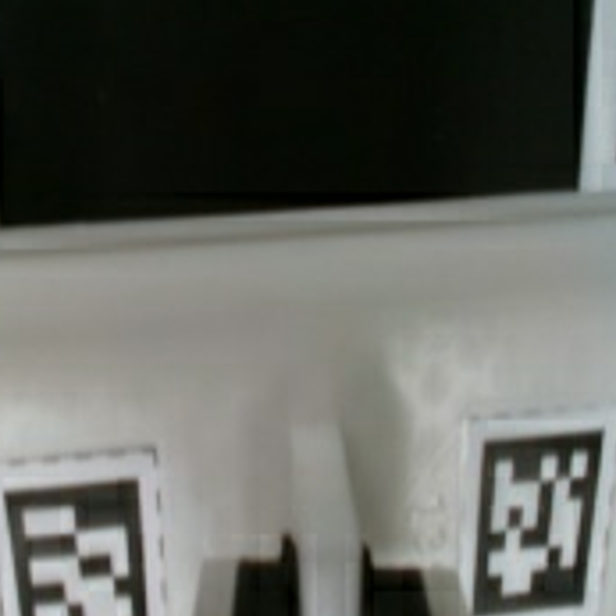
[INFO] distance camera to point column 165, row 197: 0.142 meters
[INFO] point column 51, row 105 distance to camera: 0.134 meters
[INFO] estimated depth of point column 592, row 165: 0.158 meters
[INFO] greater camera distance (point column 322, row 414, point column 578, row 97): point column 578, row 97
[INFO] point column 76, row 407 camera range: 0.109 meters
